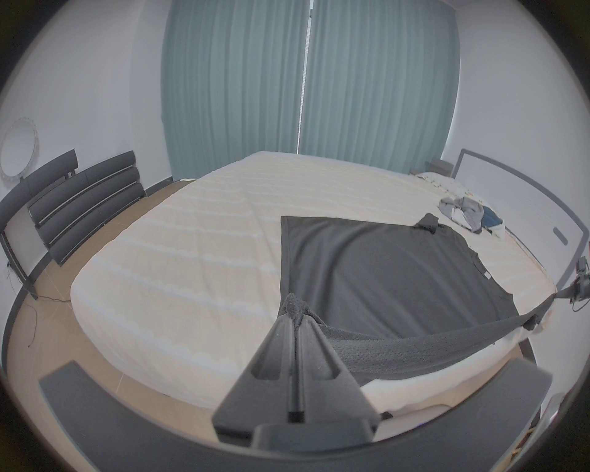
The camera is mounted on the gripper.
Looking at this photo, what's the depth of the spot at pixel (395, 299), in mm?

~217 mm

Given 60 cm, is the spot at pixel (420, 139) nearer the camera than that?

Nope

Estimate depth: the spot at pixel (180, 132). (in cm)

~142.2 cm

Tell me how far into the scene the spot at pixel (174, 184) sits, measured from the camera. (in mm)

~1874 mm

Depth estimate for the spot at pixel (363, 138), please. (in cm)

~136.7 cm

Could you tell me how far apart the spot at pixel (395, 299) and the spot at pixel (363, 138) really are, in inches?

~65.6 in

